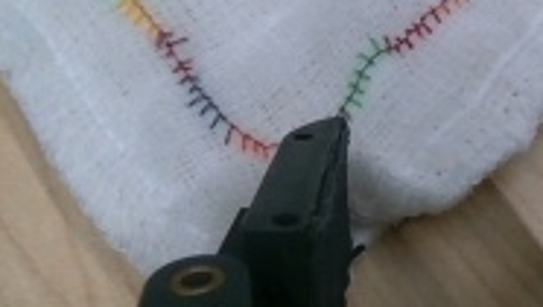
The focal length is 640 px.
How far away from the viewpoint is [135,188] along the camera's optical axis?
100mm

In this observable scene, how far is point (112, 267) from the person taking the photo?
109 mm

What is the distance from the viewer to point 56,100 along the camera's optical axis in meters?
0.108

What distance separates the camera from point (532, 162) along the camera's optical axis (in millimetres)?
103

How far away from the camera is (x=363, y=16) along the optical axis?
4.16 inches

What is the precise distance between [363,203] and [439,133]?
0.016m

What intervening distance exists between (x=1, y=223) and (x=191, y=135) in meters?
0.044

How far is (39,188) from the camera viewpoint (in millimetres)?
121

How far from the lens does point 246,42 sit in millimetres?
107

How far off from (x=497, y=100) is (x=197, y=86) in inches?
1.87

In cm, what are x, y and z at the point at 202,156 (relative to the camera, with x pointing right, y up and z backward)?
(-1.0, 0.0, -9.9)

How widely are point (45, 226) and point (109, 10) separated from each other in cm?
4.0

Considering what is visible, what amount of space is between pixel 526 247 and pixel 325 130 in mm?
47

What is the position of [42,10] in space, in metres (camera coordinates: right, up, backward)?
(-0.038, 0.024, -0.116)

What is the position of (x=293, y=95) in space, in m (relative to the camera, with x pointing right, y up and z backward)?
(0.004, 0.009, -0.101)

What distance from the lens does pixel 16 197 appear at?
0.408 ft

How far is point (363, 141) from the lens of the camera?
97 millimetres

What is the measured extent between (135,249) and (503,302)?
0.061m
